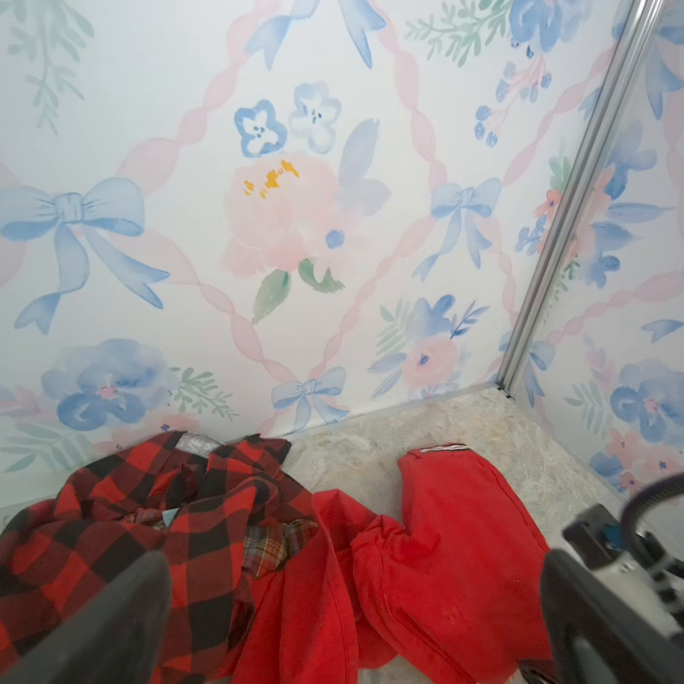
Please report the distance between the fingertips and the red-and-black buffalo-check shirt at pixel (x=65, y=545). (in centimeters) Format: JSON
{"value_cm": 42.7}
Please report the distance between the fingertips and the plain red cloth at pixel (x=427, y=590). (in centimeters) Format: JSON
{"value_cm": 34.6}
